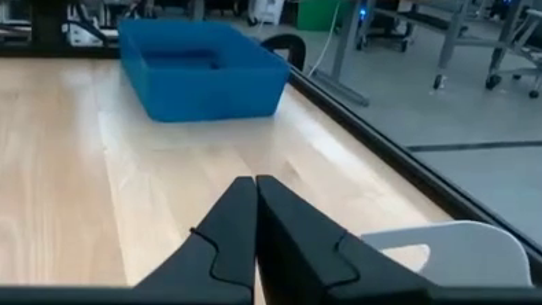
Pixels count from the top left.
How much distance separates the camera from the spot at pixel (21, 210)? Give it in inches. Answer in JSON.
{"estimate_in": 13.1}
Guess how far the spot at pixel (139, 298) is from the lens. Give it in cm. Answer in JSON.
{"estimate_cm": 3.5}
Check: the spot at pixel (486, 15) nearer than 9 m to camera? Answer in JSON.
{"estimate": true}
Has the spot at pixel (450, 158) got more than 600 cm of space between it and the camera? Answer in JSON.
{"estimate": false}
